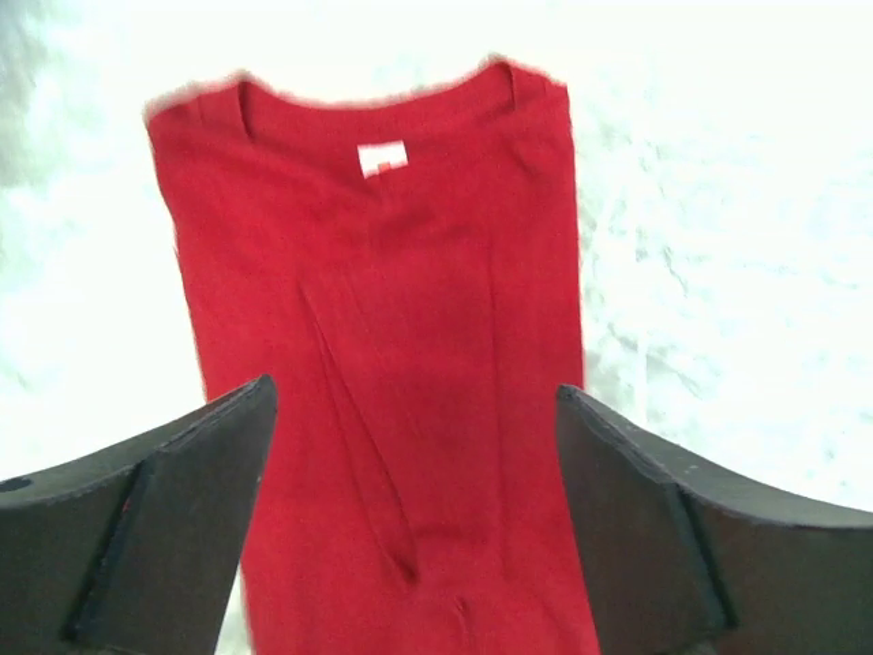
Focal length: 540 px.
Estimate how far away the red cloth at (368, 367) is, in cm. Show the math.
Real size ~ 21.2 cm
Edge pixels: (204, 377), (581, 355)
Apparent size = sqrt((581 - 204)**2 + (377 - 355)**2) = 378 px
Depth = focal length * real size / apparent size = 540 * 21.2 / 378 = 30.3 cm
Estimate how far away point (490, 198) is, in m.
0.302
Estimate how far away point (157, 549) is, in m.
0.087
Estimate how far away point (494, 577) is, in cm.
30.8
